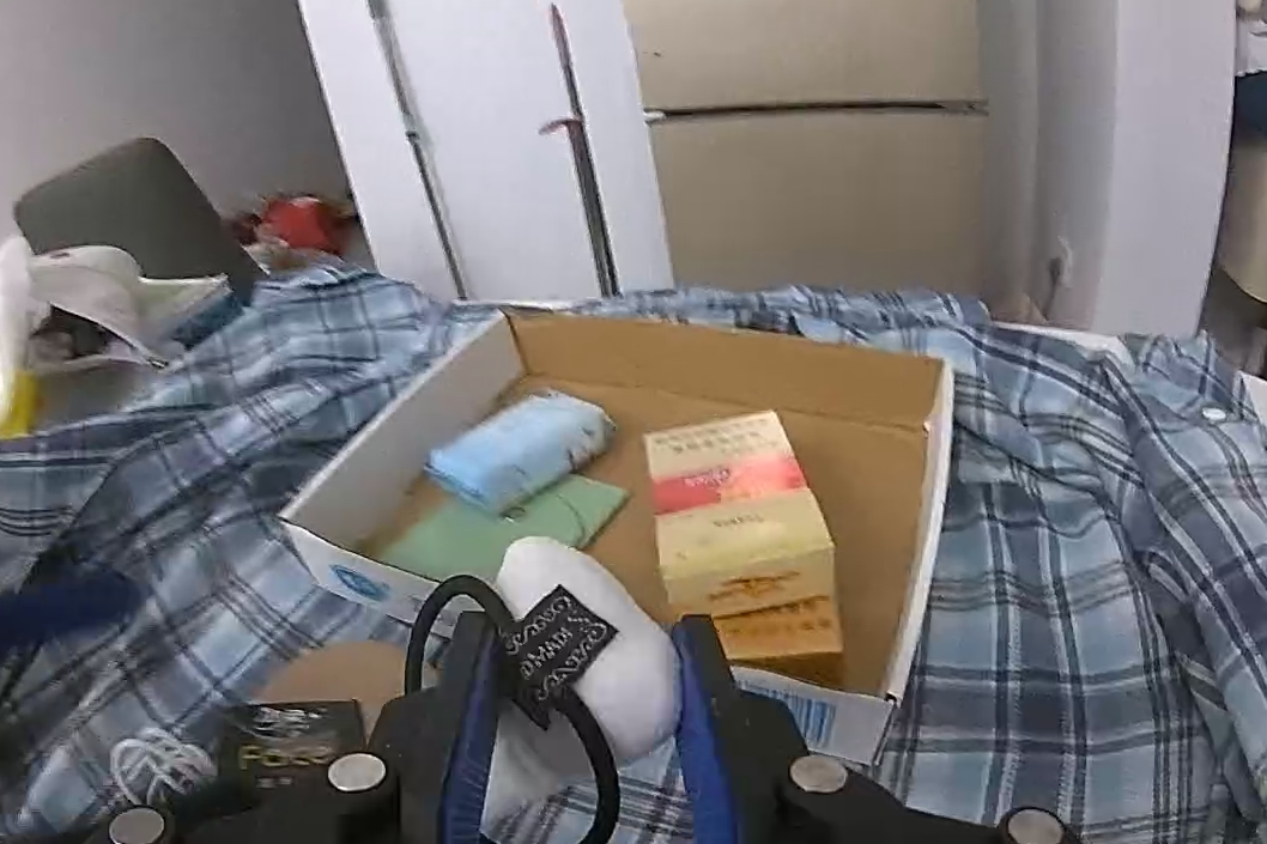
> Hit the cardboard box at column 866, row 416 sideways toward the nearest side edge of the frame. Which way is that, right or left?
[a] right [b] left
a
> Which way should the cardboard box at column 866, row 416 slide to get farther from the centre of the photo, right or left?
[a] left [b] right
b
